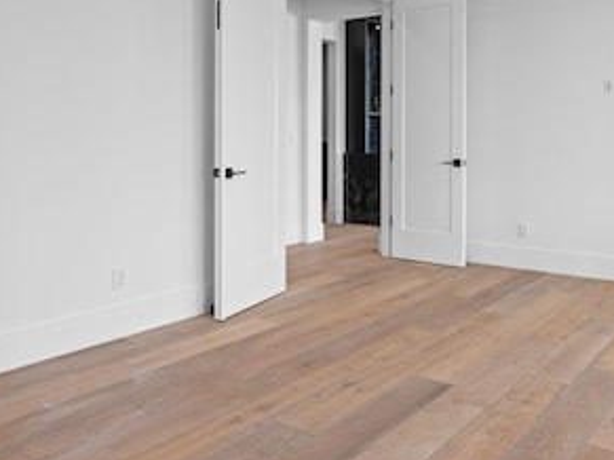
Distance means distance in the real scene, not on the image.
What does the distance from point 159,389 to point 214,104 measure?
69.7 inches

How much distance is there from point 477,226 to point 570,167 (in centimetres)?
98

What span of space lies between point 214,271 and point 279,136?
1.15 metres

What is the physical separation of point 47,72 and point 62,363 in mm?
1417

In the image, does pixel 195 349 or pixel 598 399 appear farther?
pixel 195 349

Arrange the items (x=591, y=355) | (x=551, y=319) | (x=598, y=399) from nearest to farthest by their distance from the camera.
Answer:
(x=598, y=399)
(x=591, y=355)
(x=551, y=319)

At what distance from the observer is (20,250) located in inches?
133

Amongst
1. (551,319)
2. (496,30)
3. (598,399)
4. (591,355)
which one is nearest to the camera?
(598,399)

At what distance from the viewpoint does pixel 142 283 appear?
12.8 feet

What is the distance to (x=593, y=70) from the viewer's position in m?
4.62

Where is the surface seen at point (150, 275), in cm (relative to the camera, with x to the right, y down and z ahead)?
(-86, 24, 395)

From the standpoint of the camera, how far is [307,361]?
333 centimetres

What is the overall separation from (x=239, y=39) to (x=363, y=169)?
4.05m

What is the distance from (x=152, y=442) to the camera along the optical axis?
2.60m

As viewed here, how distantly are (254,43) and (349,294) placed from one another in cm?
182

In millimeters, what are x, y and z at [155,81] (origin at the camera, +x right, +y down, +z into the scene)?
(-854, -866, 3810)

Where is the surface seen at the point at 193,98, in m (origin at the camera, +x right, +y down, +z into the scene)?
(-0.68, -0.81, 4.02)

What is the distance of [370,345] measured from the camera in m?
3.54

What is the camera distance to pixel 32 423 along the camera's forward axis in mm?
2814

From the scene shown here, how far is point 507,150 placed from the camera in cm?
523

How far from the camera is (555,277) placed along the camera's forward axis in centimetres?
489

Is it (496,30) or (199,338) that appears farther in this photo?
(496,30)
